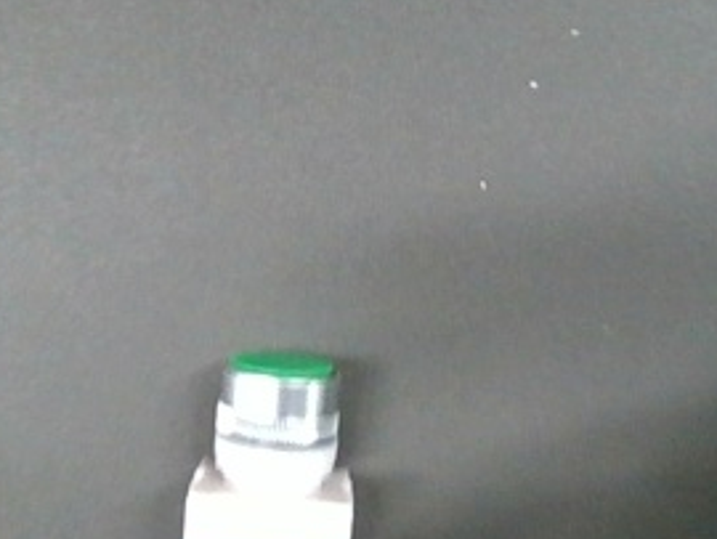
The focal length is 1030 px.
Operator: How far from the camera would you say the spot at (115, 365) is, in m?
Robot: 0.24 meters
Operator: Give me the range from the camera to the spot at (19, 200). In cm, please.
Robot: 24 centimeters
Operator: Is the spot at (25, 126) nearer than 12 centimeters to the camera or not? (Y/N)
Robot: N
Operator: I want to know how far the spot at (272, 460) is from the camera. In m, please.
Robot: 0.22 meters
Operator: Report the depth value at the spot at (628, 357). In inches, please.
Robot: 10 inches
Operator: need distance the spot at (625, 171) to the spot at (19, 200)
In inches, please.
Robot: 6 inches
